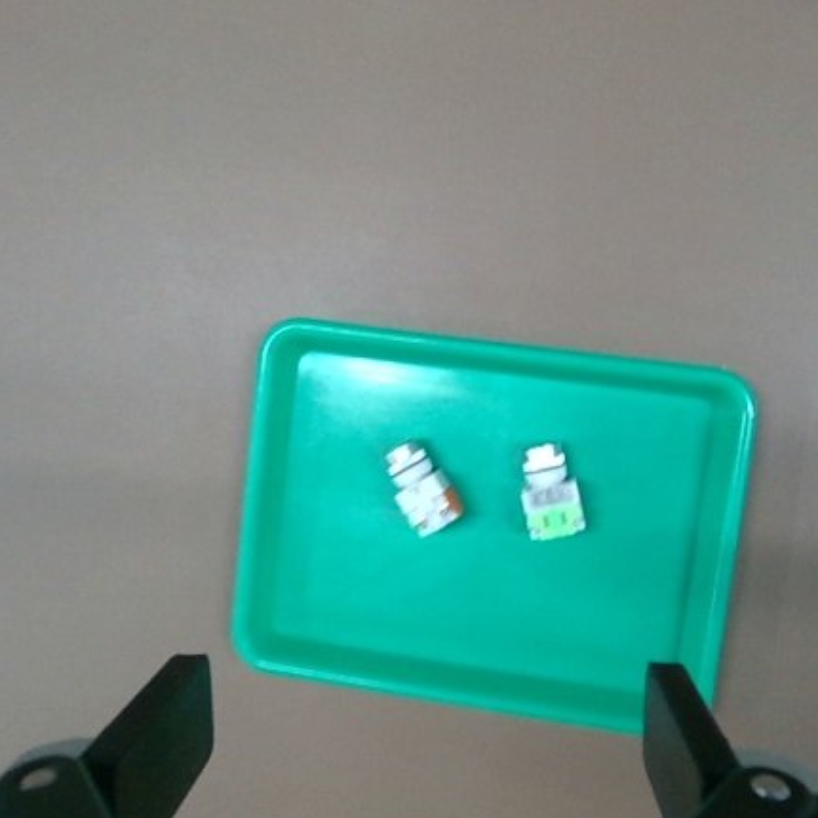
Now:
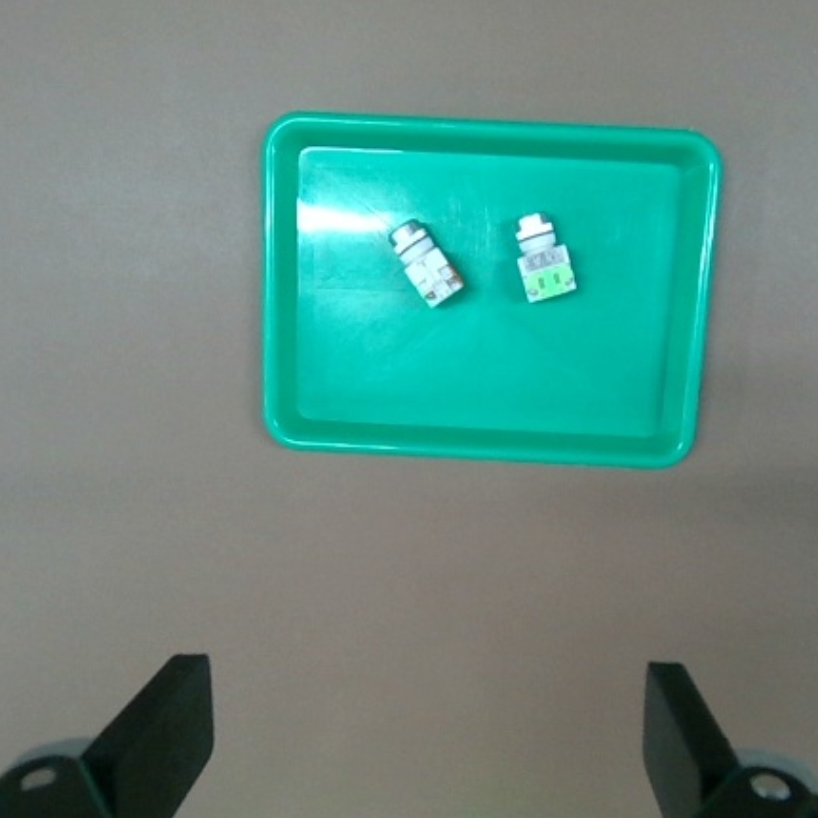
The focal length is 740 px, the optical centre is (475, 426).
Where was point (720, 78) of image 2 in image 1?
[759, 313]
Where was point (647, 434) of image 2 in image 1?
hidden
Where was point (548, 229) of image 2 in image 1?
[559, 462]
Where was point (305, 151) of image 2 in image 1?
[306, 356]
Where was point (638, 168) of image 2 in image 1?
[664, 400]
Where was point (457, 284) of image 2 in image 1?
[453, 513]
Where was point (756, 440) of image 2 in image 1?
[786, 711]
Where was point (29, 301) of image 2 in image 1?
[6, 483]
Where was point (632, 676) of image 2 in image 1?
out of view
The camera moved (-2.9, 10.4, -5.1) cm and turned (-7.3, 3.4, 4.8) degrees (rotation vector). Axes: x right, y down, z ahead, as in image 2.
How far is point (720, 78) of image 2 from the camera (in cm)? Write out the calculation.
In image 1: (759, 313)
Lens distortion: small
Corrected for the turn = (759, 313) rotated by (7.3, -3.4, -4.8) degrees = (703, 195)
Disparity in y = 195 - 78 = 117 px
Pixels from centre = 195 - 426 = -231 px
Depth = (focal length * move down - pixels from centre * move ahead) / disparity = (740 * 10.4 - (-231) * (-5.1)) / 117 = (7696 - 1178.1) / 117 = 6517.9 / 117 = 55.7 cm
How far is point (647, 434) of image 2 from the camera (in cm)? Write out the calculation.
In image 1: hidden, so can't triangulate
Depth by eye ~ 59.9 cm
